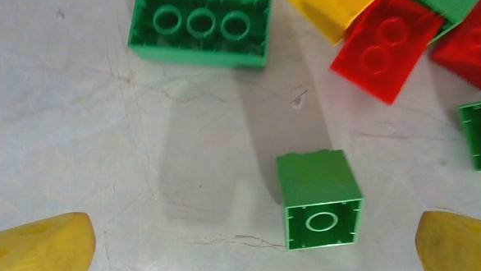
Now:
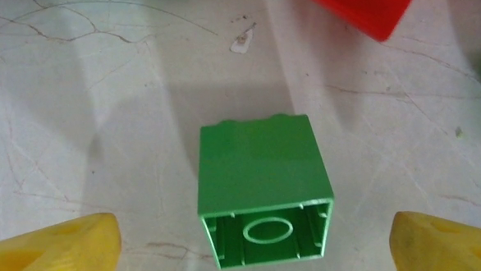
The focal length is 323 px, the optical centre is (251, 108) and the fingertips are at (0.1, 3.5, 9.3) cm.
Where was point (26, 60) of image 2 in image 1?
[159, 113]
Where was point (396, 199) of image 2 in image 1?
[404, 208]
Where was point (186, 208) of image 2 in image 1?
[261, 211]
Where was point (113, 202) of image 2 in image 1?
[214, 207]
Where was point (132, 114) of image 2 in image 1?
[226, 149]
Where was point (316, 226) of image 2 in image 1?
[351, 219]
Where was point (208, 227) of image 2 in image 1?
[288, 216]
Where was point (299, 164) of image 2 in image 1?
[340, 179]
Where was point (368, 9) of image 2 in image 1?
[379, 87]
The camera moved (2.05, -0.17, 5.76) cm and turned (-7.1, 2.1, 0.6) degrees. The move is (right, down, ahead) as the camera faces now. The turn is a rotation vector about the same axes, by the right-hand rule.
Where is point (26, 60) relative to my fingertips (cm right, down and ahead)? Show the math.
Match in image 1: (159, 113)
Lens distortion: small
Without the rotation = (159, 113) rotated by (7.1, -2.1, -0.6) degrees = (145, 74)
Shift in x = 145 - 26 = 119 px
Pixels from centre = 145 - 251 = -106 px
Depth = (focal length * move right - pixels from centre * move ahead) / shift = (323 * 2.05 - (-106) * 5.76) / 119 = (662.15 - (-610.56)) / 119 = 1272.71 / 119 = 10.7 cm
Right of the camera = (x - centre x) * depth / focal length = (26 - 251) * 10.7 / 323 = -7.5 cm
Down from the camera = (y - centre y) * depth / focal length = (60 - 108) * 10.7 / 323 = -1.6 cm
From the fingertips = (right, down, depth) - fingertips = (-7.5, -1.6, 10.7) - (0.1, 3.5, 9.3) = (-7.6, -5.1, 1.4) cm
Would the fingertips close on that exact spot? no
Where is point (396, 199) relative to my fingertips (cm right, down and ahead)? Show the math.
Match in image 1: (404, 208)
Lens distortion: small
Without the rotation = (404, 208) rotated by (7.1, -2.1, -0.6) degrees = (386, 163)
Shift in y = 163 - 199 = -36 px
Pixels from centre = 163 - 108 = 55 px
Depth = (focal length * move down - pixels from centre * move ahead) / shift = (323 * (-0.17) - 55 * 5.76) / (-36) = (-54.91 - 316.8) / (-36) = -371.71 / (-36) = 10.3 cm
Right of the camera = (x - centre x) * depth / focal length = (396 - 251) * 10.3 / 323 = 4.6 cm
Down from the camera = (y - centre y) * depth / focal length = (199 - 108) * 10.3 / 323 = 2.9 cm
From the fingertips = (right, down, depth) - fingertips = (4.6, 2.9, 10.3) - (0.1, 3.5, 9.3) = (4.5, -0.6, 1.0) cm
Would the fingertips close on that exact spot? maybe
